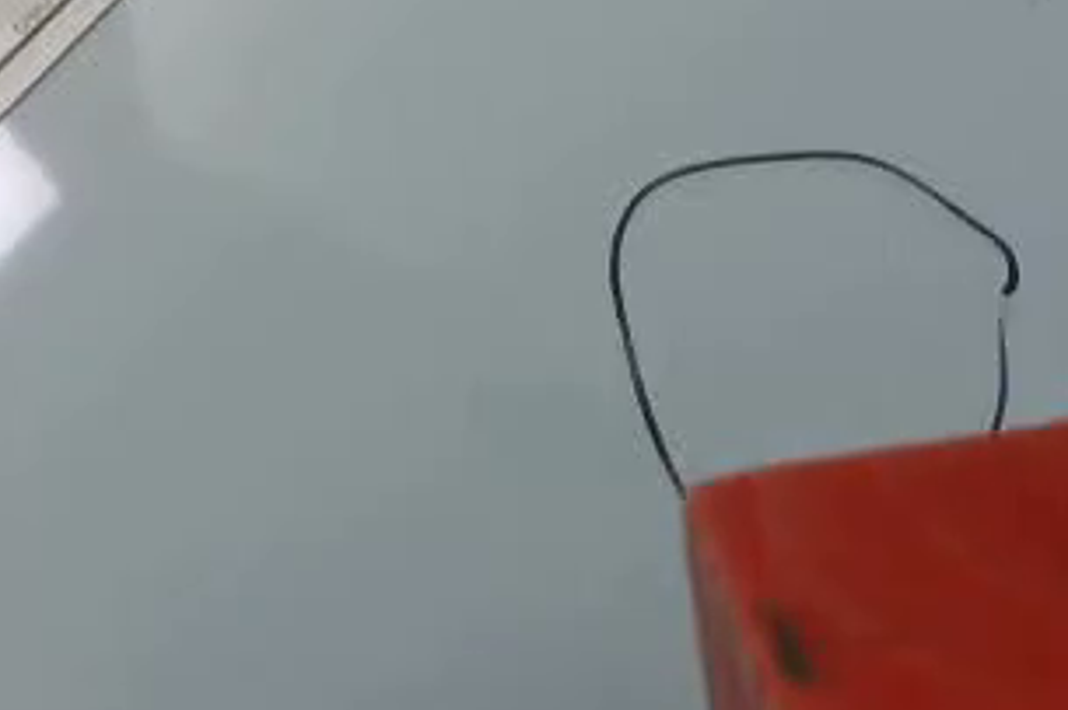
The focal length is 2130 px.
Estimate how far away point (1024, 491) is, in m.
0.10
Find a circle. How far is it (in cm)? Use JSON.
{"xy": [803, 316], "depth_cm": 48.1}
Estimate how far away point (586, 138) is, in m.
0.51
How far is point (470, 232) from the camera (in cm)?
49.6
